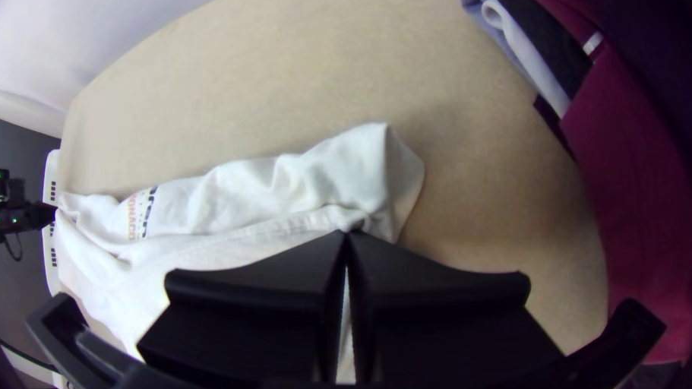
Q: which one closer to camera, the surface at 340,211 or the surface at 213,114? Use a full sentence.
A: Depth-wise, of the surface at 340,211 and the surface at 213,114, the nearer is the surface at 340,211.
Q: which one closer to camera, the surface at 257,20 or the surface at 480,269? Use a full sentence.
A: Depth-wise, of the surface at 257,20 and the surface at 480,269, the nearer is the surface at 480,269.
Q: which one closer to camera, the surface at 187,37 or the surface at 419,36? Use a full sentence.
A: Depth-wise, of the surface at 187,37 and the surface at 419,36, the nearer is the surface at 419,36.
Q: Range to the surface at 344,149? Use a full sentence.
A: The image puts the surface at 344,149 at a depth of 10.9 cm.
Q: Roughly how far is the surface at 213,114 from the surface at 340,211 in the actual scene? Use a full sentence.
A: The straight-line distance between the surface at 213,114 and the surface at 340,211 is 12.0 cm.
Q: How far from the surface at 419,36 is the surface at 480,269? Use a full sentence.
A: The distance of the surface at 480,269 from the surface at 419,36 is about 12.7 cm.
